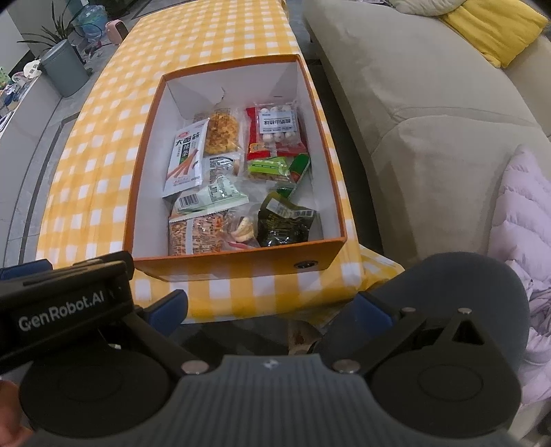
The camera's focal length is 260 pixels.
depth from camera for the spot at pixel (121,267)
(Unit: inches) Leave out the unit.
3.2

Can you tell how far the spot at pixel (197,34) is from the camera (inches)? Leave out the unit.
22.3

distance camera the spot at pixel (61,186)
(Unit: inches) Leave out the unit.
15.7

The spot at pixel (285,21) and the spot at pixel (410,208): which one is nearer to the camera?
spot at pixel (410,208)

Give me the depth of the spot at pixel (316,67). (Unit: inches) Leave out the unit.
43.5

From the spot at pixel (316,67), how far is the spot at pixel (410,208) (inches)? Leave out the unit.
40.5

